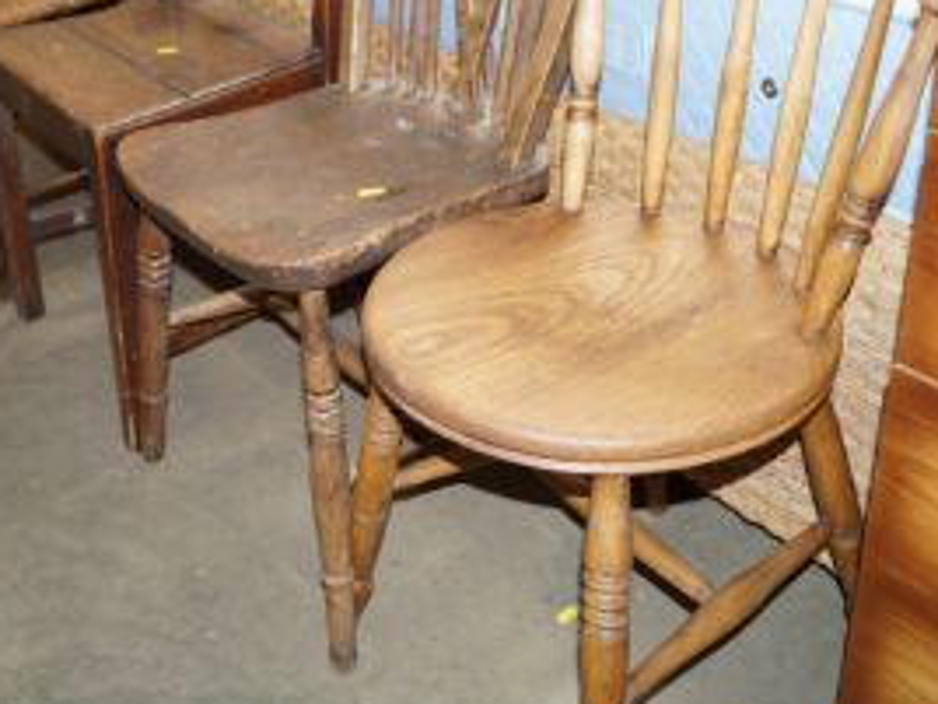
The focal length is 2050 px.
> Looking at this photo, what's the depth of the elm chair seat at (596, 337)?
about 158 cm
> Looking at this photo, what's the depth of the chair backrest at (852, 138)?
about 155 cm
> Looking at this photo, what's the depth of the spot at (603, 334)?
about 159 cm
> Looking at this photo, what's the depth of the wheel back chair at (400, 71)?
about 201 cm
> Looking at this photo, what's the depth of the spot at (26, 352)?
about 243 cm
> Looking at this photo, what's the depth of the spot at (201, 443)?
about 221 cm
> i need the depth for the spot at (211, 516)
about 209 cm
